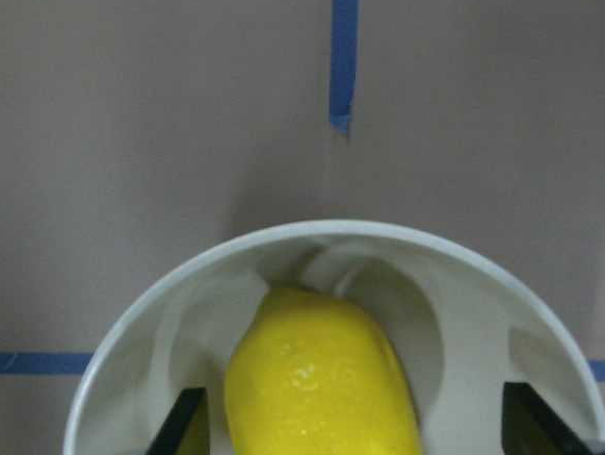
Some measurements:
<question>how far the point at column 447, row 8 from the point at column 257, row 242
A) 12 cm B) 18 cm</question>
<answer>A)</answer>
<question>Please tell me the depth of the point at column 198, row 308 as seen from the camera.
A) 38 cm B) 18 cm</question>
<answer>B)</answer>
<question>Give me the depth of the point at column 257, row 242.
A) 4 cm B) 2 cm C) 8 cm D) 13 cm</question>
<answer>D)</answer>
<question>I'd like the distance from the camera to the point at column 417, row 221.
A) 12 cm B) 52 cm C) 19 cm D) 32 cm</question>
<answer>C)</answer>
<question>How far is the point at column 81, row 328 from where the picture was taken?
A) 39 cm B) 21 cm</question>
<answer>B)</answer>
